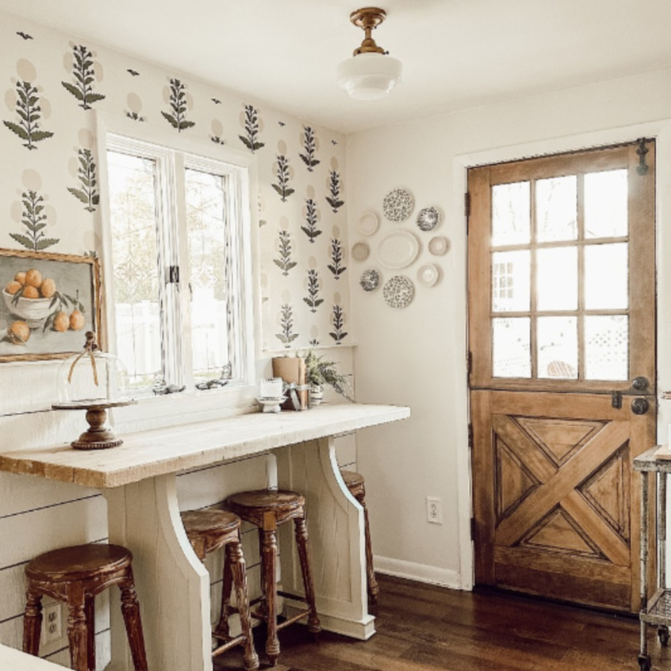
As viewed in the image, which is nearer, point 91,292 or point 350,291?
point 91,292

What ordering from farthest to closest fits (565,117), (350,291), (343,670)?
1. (350,291)
2. (565,117)
3. (343,670)

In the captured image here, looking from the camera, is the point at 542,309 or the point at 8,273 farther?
the point at 542,309

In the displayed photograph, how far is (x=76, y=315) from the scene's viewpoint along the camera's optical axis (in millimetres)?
2617

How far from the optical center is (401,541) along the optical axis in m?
3.94

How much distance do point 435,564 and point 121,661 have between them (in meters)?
1.76

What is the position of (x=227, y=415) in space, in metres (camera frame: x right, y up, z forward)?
(-0.48, -0.35, 3.24)

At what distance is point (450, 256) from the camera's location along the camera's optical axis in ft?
12.2

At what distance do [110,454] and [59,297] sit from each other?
24.4 inches

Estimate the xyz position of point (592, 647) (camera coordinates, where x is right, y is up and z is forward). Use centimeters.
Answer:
(107, -130, 304)

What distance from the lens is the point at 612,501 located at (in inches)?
133

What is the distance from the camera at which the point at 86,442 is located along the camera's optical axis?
243 cm

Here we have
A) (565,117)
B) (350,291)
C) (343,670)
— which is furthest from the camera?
(350,291)

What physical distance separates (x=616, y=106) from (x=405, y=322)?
1447 millimetres

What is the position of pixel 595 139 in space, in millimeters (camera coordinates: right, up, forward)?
(1181, 891, 3312)

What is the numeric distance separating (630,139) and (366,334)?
1.65 metres

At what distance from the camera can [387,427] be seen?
3963mm

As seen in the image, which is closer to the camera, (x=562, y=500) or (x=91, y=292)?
(x=91, y=292)

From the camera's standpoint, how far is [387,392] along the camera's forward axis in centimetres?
398

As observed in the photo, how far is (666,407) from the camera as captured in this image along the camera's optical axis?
126 inches

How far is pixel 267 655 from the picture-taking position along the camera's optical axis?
296cm

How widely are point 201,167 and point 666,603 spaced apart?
2678 mm

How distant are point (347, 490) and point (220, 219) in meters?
1.38
